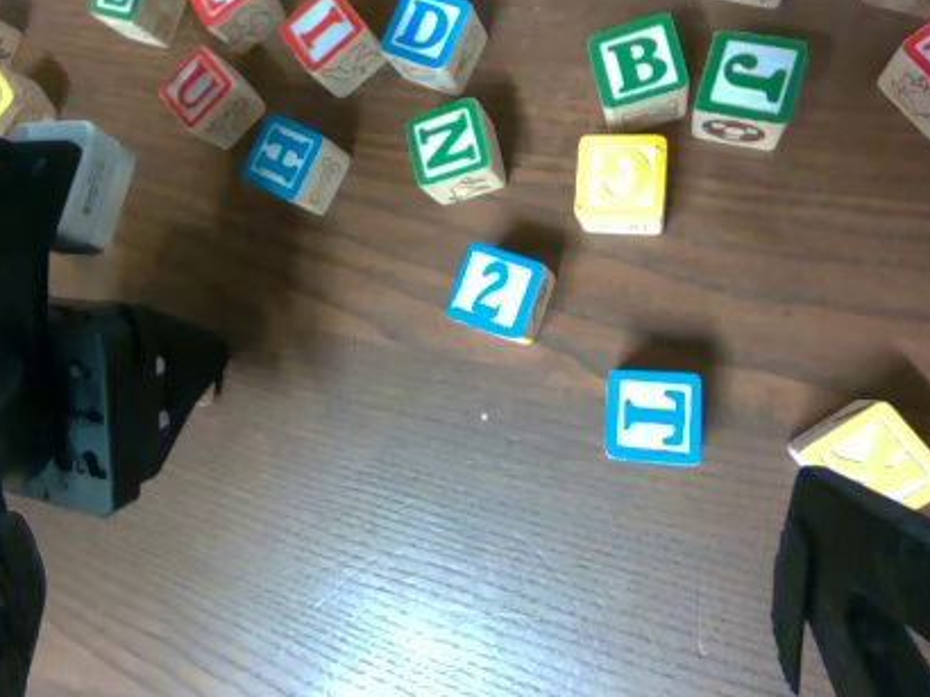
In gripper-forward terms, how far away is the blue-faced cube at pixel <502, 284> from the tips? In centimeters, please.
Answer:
about 17.4 cm
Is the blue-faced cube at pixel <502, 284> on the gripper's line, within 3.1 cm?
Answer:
no
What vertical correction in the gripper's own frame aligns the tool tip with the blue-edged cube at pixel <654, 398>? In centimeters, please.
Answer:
6.6 cm down
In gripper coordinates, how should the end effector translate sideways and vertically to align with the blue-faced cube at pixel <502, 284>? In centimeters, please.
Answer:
4.1 cm to the right, 4.1 cm down
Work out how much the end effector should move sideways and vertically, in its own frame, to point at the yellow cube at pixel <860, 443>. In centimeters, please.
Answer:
14.4 cm to the right, 6.6 cm down
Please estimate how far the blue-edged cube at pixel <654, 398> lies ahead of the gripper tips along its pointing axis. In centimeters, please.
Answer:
about 13.7 cm
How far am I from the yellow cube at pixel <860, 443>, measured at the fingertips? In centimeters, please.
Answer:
about 19.5 cm
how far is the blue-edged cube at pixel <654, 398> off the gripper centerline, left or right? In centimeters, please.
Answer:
8.8 cm to the right
